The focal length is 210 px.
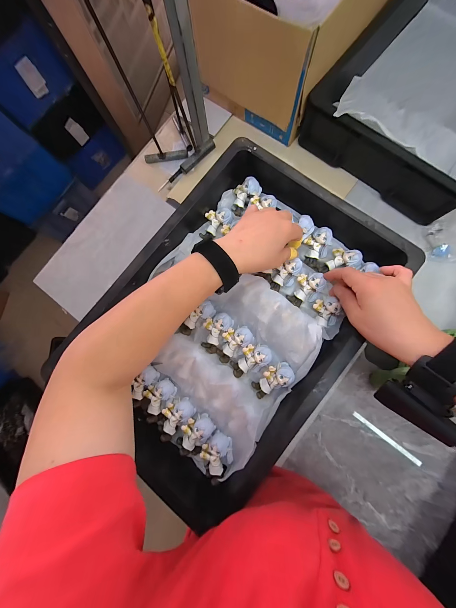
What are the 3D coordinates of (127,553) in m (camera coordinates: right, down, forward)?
(-0.071, 0.176, 0.151)

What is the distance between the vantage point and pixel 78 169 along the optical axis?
1.45 meters

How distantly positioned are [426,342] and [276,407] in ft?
0.64

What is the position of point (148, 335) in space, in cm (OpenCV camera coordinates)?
(-8.3, 3.3, 22.3)

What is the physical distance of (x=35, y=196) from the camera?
1387 millimetres

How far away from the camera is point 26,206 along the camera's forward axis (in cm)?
143.3

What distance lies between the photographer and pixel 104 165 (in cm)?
157.8

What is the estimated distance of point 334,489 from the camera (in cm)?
47.1

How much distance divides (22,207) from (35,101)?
2.122 feet

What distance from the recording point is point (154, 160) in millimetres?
613

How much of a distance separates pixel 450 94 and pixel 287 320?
2.561 ft

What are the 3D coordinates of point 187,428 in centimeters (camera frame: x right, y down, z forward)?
(-5.9, 18.0, 30.9)

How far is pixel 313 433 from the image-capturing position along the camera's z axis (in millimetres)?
495

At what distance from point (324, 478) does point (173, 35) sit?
92.0 cm

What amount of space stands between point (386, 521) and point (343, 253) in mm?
566

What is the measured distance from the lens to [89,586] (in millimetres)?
131

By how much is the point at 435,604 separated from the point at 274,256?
338 millimetres

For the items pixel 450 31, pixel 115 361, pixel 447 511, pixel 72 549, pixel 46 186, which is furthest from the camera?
pixel 46 186

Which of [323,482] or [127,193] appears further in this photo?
[127,193]

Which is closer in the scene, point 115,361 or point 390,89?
point 115,361

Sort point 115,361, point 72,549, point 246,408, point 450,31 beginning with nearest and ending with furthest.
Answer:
point 72,549, point 115,361, point 246,408, point 450,31

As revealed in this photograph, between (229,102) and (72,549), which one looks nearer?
(72,549)

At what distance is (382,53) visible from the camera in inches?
23.58
